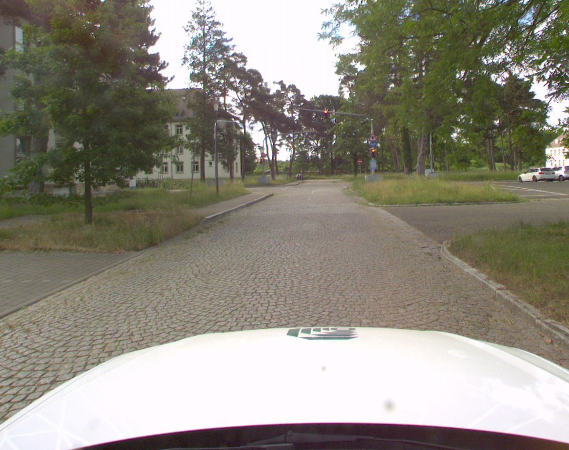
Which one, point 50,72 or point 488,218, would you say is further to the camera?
point 488,218

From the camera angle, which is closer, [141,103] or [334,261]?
[334,261]

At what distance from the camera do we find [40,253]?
9638mm

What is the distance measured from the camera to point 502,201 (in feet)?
58.1

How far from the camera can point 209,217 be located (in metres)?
14.6

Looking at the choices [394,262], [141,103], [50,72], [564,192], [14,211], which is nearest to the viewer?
[394,262]

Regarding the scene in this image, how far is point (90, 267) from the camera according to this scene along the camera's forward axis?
26.8 feet

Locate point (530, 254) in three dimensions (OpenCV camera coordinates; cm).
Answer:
(351, 41, 580)

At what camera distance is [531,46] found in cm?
456

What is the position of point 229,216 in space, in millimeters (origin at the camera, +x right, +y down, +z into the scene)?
(-1993, -362, 16197)

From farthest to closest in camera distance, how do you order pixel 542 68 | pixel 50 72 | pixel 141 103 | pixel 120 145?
1. pixel 141 103
2. pixel 120 145
3. pixel 50 72
4. pixel 542 68

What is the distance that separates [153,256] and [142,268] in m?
1.20

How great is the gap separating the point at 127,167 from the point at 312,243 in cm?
667

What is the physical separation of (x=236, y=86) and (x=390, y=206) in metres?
47.3

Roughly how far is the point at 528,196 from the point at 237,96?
47182mm

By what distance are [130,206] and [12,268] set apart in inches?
380

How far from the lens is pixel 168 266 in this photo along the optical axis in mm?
7722

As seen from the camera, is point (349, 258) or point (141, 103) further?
point (141, 103)

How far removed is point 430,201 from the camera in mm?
18327

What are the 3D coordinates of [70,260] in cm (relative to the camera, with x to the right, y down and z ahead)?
(-419, 64, 885)

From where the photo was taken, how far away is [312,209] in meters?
17.0

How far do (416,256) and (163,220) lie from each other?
7.09 meters

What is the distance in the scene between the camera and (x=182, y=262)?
26.4 feet
